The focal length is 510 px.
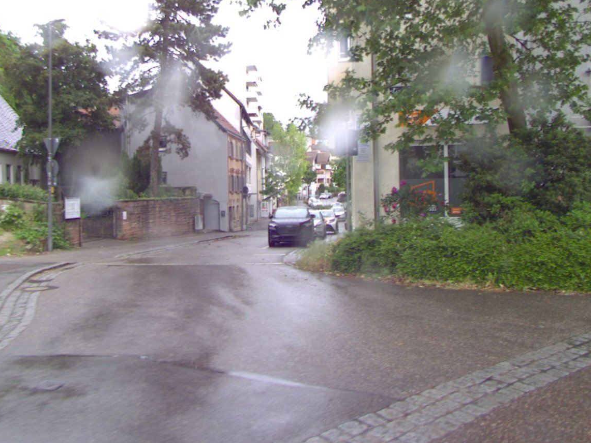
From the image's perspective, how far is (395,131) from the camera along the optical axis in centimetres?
1779

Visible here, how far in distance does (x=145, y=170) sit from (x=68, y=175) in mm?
5413

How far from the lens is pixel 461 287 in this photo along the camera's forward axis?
9040mm

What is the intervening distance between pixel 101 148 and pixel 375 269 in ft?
99.7

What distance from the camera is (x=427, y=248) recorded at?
395 inches

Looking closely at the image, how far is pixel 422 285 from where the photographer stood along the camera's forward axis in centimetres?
936

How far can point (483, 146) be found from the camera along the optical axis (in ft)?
34.8

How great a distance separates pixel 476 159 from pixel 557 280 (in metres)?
2.94

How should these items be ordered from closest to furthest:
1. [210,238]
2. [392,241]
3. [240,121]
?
1. [392,241]
2. [210,238]
3. [240,121]

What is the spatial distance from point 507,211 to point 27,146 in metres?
27.0

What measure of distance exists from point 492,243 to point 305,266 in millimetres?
4172

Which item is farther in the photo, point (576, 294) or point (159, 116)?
point (159, 116)

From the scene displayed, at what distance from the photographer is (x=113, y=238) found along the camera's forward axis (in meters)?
23.4

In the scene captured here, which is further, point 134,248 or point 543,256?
point 134,248

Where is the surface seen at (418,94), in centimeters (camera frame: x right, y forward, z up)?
(224, 975, 225)

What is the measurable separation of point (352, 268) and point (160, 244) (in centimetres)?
1259

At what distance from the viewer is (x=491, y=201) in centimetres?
1063

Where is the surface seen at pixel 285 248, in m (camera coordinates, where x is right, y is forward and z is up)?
(-0.39, 18.33, -0.91)

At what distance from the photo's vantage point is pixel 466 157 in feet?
35.5

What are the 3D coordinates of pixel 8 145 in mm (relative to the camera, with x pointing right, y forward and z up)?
(-18466, 30845, 4655)

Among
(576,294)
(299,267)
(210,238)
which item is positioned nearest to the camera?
(576,294)

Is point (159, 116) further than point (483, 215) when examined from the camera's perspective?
Yes

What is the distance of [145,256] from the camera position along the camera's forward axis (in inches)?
637
